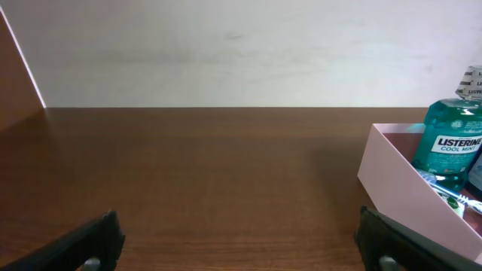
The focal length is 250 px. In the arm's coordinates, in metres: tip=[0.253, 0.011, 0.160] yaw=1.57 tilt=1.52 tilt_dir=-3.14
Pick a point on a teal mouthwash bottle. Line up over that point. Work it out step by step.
Teal mouthwash bottle: pixel (450, 142)
Spot straight below the gripper: below the image
Gap right in the image: about 0.257 m
Gap up in the image: about 0.191 m
Image right, in the arm's axes = (cos(yaw), sin(yaw)) = (cos(1.57), sin(1.57)) = (0.001, 1.000)
Image up, in the arm's axes = (-sin(yaw), cos(yaw)) = (-1.000, 0.001)
Move = gap right * image right + gap up * image up = 0.257 * (0.001, 1.000) + 0.191 * (-1.000, 0.001) = (-0.191, 0.257) m
New position = tip + move = (0.253, 0.011) + (-0.191, 0.257) = (0.062, 0.268) m
Length of the move = sqrt((-0.191)^2 + 0.257^2) = 0.320 m
Already lined up (within 0.02 m)? 0.320 >= 0.02, so no
